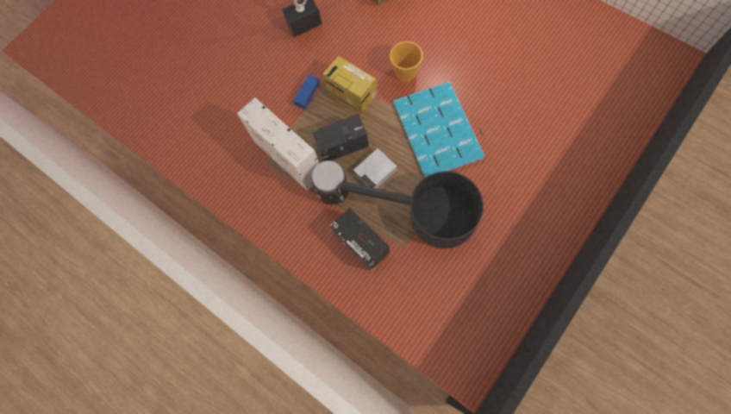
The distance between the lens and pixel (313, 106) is 1.4 metres.
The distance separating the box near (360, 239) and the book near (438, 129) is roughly 0.4 metres.
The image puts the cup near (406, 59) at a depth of 1.4 metres.
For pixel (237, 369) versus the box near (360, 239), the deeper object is pixel (237, 369).
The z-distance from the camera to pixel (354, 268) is 1.2 metres.
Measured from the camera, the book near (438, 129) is 1.3 metres away.
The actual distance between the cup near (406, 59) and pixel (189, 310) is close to 1.3 metres.
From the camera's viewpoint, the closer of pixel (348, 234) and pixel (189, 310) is pixel (348, 234).
